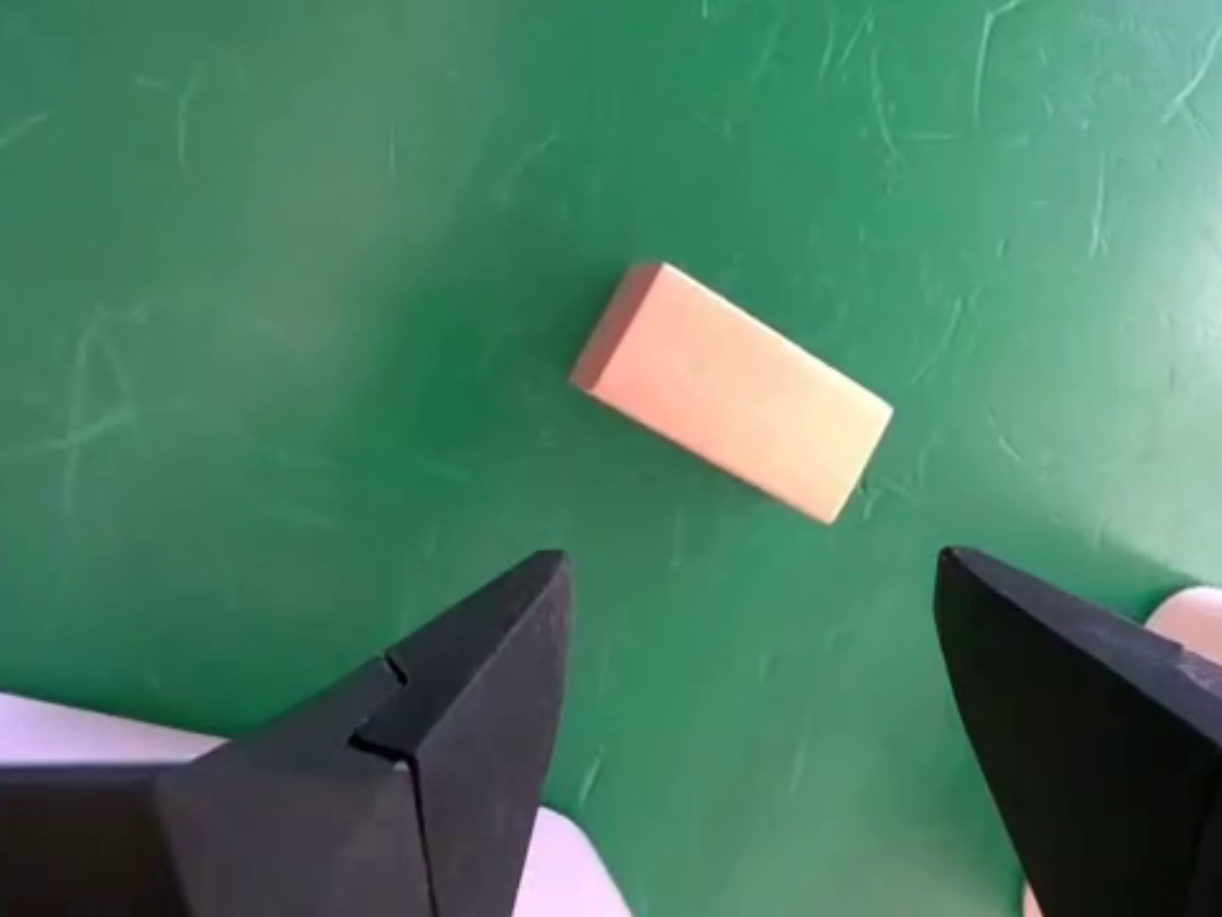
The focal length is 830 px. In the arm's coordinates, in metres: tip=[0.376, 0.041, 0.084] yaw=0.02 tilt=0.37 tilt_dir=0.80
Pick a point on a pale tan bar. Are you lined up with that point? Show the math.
Pale tan bar: pixel (734, 426)
Where the gripper would land: (639, 496)
Gap right in the picture ≈ 0.014 m
Gap up in the picture ≈ 0.018 m
Picture right, in the arm's axes = (cos(yaw), sin(yaw)) = (cos(0.02), sin(0.02)) = (1.000, 0.020)
Picture up, in the arm's axes = (-sin(yaw), cos(yaw)) = (-0.020, 1.000)
Move = gap right × picture right + gap up × picture up = 0.014 × (1.000, 0.020) + 0.018 × (-0.020, 1.000) = (0.014, 0.018) m
Target = tip + move = (0.376, 0.041) + (0.014, 0.018) = (0.390, 0.059) m
Distance to move = √(0.014² + 0.018²) = 0.023 m
Lined up (within 0.02 m)? 0.023 ≥ 0.02, so no
